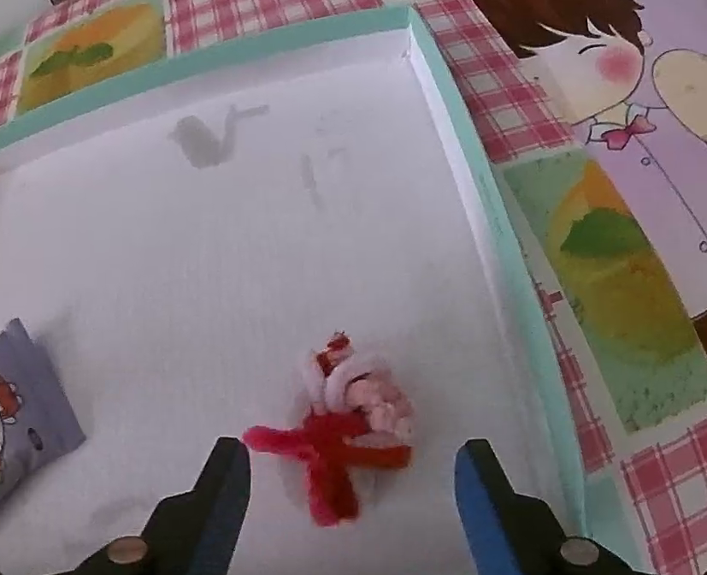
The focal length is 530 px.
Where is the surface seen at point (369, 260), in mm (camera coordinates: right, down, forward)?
(6, -10, 196)

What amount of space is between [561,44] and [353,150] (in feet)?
0.411

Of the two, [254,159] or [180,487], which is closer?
[180,487]

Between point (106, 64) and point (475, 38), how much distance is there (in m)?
0.222

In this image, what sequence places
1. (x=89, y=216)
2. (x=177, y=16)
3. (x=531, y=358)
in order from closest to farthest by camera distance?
(x=531, y=358), (x=89, y=216), (x=177, y=16)

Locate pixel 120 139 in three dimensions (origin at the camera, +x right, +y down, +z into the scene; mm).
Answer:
(-120, -78, 246)

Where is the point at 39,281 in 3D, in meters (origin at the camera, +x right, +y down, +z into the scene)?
(-0.147, -0.005, 0.216)

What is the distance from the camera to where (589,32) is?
0.233 meters

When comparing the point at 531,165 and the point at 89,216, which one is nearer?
the point at 531,165

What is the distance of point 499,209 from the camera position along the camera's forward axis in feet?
0.558

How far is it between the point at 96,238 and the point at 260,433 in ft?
0.432

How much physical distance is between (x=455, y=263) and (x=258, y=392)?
0.278 ft

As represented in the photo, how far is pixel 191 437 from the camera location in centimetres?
17.5

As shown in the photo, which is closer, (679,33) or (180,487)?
(180,487)

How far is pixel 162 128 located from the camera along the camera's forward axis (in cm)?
24.4

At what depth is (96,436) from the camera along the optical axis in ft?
0.587

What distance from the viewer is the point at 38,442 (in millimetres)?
168

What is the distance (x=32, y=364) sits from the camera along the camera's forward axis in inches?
7.34

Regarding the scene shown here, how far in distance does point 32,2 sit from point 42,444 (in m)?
0.411

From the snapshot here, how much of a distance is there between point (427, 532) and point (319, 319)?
83 millimetres

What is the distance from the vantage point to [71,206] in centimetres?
23.2

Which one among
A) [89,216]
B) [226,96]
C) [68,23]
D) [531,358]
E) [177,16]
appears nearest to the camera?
[531,358]

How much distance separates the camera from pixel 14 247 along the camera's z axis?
0.746 ft
